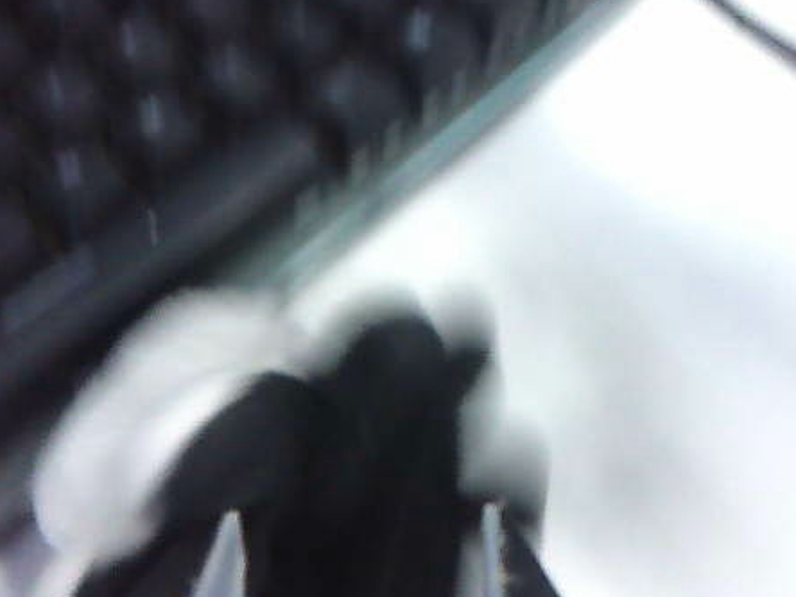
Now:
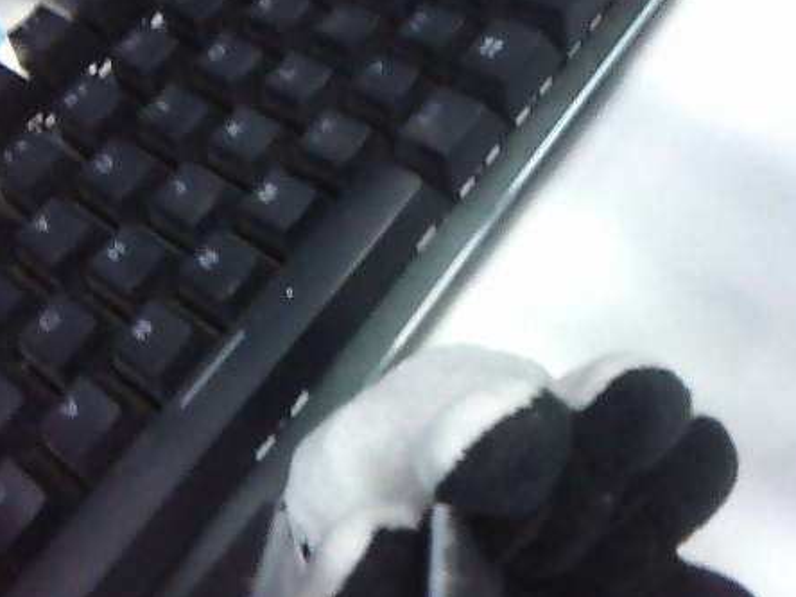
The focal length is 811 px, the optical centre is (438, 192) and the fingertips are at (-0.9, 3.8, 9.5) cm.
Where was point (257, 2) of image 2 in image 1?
out of view
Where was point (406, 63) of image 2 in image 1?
[329, 14]
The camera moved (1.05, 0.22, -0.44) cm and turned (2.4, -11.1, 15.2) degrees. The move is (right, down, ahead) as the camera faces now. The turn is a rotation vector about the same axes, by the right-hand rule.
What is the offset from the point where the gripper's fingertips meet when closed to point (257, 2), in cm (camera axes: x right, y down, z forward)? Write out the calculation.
Same point in image 1: out of view, so can't triangulate
Depth ≈ 20.8 cm
Right of the camera = (x - centre x) · depth / focal length = (257 - 438) · 20.8 / 811 = -4.6 cm
Down from the camera = (y - centre y) · depth / focal length = (2 - 192) · 20.8 / 811 = -4.9 cm
From the fingertips = (right, down, depth) - fingertips = (-4.6, -4.9, 20.8) - (-0.9, 3.8, 9.5) = (-3.7, -8.7, 11.3) cm
Between the fingers? no
